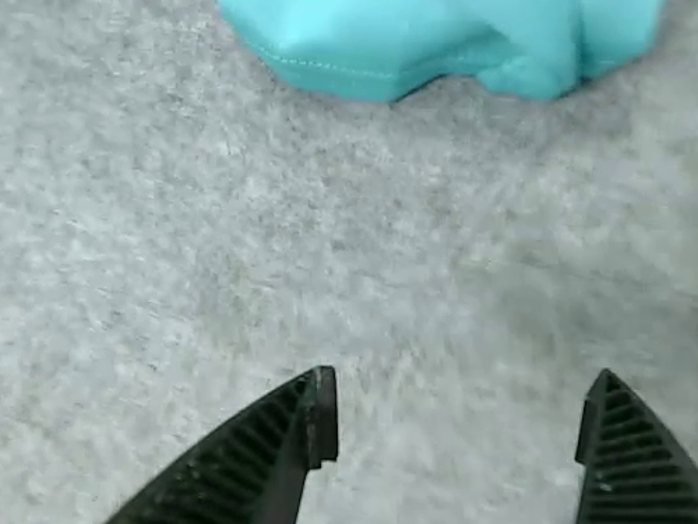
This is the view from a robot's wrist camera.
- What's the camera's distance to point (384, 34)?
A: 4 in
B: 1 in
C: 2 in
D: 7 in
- D
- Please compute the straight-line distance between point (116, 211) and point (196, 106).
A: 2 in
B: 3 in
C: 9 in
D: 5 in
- A
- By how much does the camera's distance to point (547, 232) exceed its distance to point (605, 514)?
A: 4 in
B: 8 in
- A
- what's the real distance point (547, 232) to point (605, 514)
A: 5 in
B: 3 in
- A
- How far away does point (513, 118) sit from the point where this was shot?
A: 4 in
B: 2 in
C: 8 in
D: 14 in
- C
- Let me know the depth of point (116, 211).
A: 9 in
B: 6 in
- A
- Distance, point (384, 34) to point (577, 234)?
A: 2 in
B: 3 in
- B
